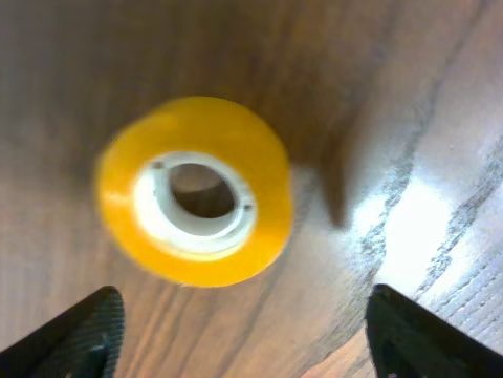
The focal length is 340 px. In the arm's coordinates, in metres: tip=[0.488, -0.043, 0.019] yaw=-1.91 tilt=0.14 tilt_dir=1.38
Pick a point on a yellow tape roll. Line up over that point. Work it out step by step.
Yellow tape roll: at (205, 252)
Spot straight below the gripper: (245, 285)
Offset right in the picture ≈ -0.013 m
Offset up in the picture ≈ 0.010 m
Picture right, in the arm's axes = (cos(yaw), sin(yaw)) = (cos(-1.91), sin(-1.91)) = (-0.333, -0.943)
Picture up, in the arm's axes = (-sin(yaw), cos(yaw)) = (0.943, -0.333)
Move = offset right × picture right + offset up × picture up = -0.013 × (-0.333, -0.943) + 0.010 × (0.943, -0.333) = (0.014, 0.009) m
Goal = tip + move = (0.488, -0.043) + (0.014, 0.009) = (0.502, -0.034) m
Length of the move = √(0.014² + 0.009²) = 0.017 m
Lined up already (within 0.02 m)? 0.017 < 0.02, so yes
